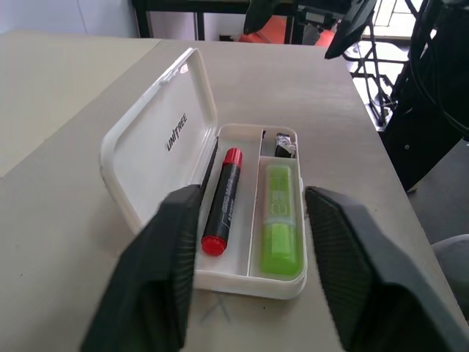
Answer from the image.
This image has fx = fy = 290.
To pick up the green highlighter, how wide is it across?
Answer:
0.023 metres.
